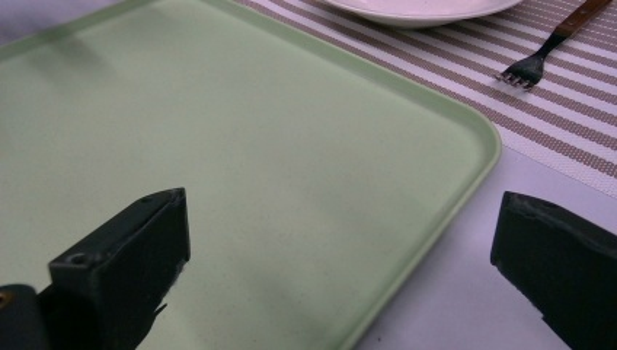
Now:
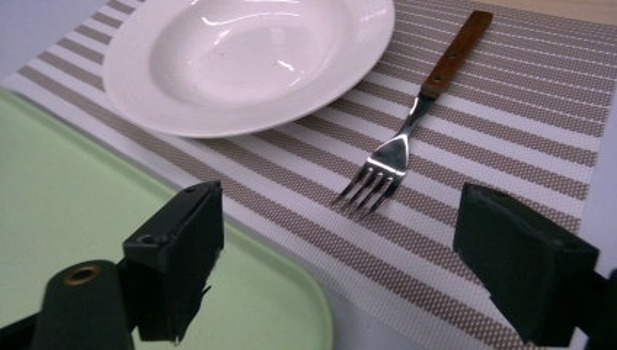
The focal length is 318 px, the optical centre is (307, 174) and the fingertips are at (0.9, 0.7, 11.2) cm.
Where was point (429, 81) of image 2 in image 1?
[562, 24]
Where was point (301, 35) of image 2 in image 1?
out of view
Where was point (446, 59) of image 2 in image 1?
[577, 13]
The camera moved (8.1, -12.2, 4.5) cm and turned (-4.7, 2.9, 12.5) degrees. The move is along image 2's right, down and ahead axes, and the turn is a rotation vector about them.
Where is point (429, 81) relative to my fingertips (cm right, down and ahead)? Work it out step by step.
Same point in image 1: (562, 24)
Lens distortion: small
With the camera's turn undone = (562, 24) rotated by (4.7, -2.9, -12.5) degrees = (507, -55)
Disparity in y = -55 − 81 = -136 px
Pixels from centre = -55 − 174 = -229 px
Depth = (focal length × move down − pixels from centre × move ahead) / disparity = (318 × (-12.2) − (-229) × 4.5) / (-136) = (-3879.6 − (-1030.5)) / (-136) = -2849.1 / (-136) = 20.9 cm
Right of the camera = (x − centre x) × depth / focal length = (429 − 307) × 20.9 / 318 = 8.0 cm
Down from the camera = (y − centre y) × depth / focal length = (81 − 174) × 20.9 / 318 = -6.1 cm
Offset = (right, down, depth) − fingertips = (8.0, -6.1, 20.9) − (0.9, 0.7, 11.2) = (7.1, -6.8, 9.7) cm
Would the fingertips close on that exact spot? no
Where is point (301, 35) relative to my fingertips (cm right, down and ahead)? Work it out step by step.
Same point in image 1: out of view, so can't triangulate
Depth by eye ≈ 25.6 cm
Right of the camera = (x − centre x) × depth / focal length = (301 − 307) × 25.6 / 318 = -0.5 cm
Down from the camera = (y − centre y) × depth / focal length = (35 − 174) × 25.6 / 318 = -11.2 cm
Offset = (right, down, depth) − fingertips = (-0.5, -11.2, 25.6) − (0.9, 0.7, 11.2) = (-1.4, -11.9, 14.4) cm
Would the fingertips close on that exact spot? no
